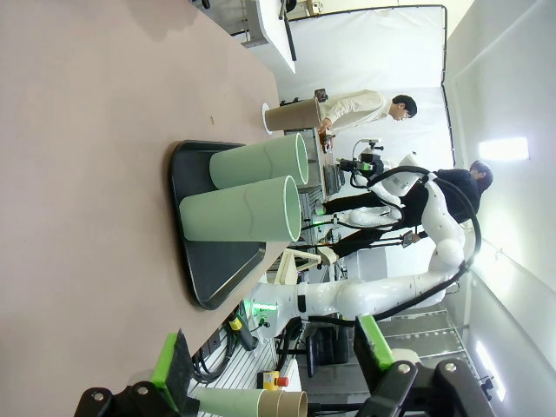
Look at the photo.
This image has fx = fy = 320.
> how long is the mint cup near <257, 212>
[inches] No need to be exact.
~6 inches
